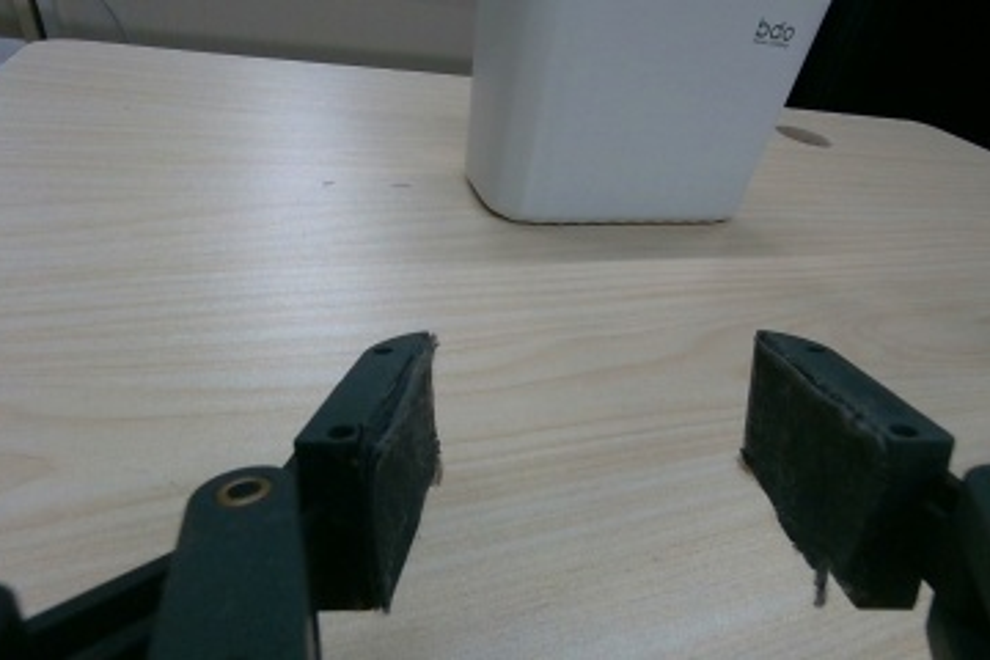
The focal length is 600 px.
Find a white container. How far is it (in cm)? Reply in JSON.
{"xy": [631, 89], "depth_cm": 24.7}
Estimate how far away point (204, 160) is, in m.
0.271
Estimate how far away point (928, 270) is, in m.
0.325
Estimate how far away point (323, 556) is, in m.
0.071
